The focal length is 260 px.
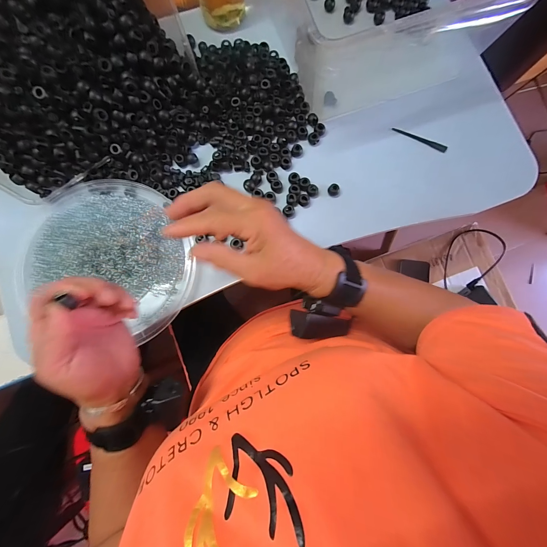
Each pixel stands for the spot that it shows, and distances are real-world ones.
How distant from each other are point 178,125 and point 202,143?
41 millimetres

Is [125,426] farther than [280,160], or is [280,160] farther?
[280,160]

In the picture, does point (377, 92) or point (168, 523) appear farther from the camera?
point (377, 92)

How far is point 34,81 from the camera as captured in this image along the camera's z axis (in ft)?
1.010

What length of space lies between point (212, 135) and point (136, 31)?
14.3 cm

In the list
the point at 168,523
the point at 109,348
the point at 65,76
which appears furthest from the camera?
the point at 65,76

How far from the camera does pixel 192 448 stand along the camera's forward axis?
207 millimetres

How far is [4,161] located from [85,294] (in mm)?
255

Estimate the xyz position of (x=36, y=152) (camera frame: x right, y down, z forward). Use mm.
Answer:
(-302, -155, 327)

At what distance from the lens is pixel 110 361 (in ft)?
0.821

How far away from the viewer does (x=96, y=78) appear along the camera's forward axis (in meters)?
0.328

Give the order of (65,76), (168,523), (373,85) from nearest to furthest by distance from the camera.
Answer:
1. (168,523)
2. (65,76)
3. (373,85)

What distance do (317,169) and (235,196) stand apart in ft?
0.774

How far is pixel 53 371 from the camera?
20.9 cm

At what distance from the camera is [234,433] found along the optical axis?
202 millimetres

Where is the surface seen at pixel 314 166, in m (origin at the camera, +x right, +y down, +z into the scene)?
(0.065, -0.171, 0.410)

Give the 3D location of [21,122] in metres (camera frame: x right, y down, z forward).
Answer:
(-0.313, -0.187, 0.319)

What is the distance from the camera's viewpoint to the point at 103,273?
1.124ft

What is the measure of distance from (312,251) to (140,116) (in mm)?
318

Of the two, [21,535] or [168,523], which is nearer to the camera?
[168,523]

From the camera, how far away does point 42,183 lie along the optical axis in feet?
1.141

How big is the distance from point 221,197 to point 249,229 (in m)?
0.042

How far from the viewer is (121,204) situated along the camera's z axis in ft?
1.211
